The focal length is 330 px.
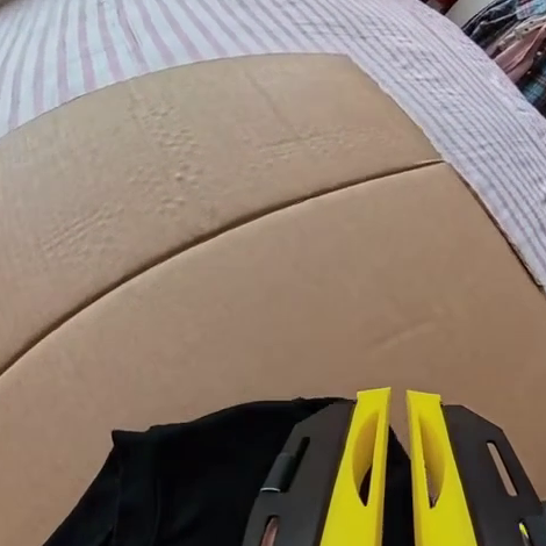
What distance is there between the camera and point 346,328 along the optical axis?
1.195 feet

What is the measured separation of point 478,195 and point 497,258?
14.3cm

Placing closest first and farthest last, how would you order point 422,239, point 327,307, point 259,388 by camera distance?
point 259,388 → point 327,307 → point 422,239

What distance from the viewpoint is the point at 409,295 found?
403mm

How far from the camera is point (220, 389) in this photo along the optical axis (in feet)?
1.017

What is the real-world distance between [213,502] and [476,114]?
1.070m

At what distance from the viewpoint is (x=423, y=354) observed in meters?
0.362

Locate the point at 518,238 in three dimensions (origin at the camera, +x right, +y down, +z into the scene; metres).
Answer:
(0.456, -0.103, 0.527)

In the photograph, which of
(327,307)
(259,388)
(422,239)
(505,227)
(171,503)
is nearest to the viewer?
(171,503)

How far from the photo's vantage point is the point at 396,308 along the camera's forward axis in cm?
39.0

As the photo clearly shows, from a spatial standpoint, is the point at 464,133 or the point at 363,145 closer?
the point at 363,145

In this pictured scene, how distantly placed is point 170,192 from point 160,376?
224 mm

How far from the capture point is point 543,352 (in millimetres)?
402

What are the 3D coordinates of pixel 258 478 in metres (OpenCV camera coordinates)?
(-0.024, 0.178, 0.260)

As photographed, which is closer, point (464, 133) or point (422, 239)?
point (422, 239)

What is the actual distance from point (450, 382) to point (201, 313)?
1.004ft

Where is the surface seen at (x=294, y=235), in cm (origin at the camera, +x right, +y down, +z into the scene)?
(2.5, -4.7, 41.9)

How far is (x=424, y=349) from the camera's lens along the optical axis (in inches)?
14.42

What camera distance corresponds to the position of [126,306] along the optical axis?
342mm

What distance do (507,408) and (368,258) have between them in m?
0.287

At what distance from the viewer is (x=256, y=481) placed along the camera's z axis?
0.847 ft

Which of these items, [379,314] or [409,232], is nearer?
[379,314]

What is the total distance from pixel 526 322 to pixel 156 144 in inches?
24.53
